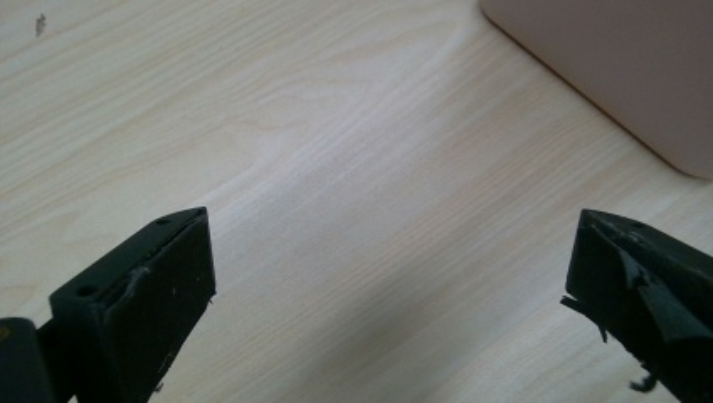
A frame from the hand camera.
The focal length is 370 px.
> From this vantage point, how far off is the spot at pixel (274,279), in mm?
155
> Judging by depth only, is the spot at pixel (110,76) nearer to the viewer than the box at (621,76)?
No
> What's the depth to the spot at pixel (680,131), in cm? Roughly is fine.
14
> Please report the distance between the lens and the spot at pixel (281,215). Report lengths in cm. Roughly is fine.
16
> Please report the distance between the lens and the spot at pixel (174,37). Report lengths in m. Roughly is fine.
0.20
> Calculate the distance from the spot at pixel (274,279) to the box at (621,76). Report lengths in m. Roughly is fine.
0.16
